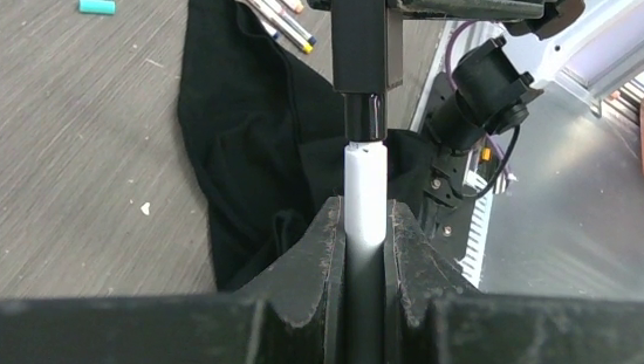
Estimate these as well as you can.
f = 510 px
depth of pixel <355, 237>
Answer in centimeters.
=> 10.8 cm.
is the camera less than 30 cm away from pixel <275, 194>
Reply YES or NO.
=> NO.
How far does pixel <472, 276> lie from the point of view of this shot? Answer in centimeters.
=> 53.1 cm.
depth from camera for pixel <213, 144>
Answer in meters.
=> 0.462 m.
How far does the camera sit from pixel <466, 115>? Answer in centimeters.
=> 54.6 cm.
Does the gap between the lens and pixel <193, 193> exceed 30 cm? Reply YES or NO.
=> YES.
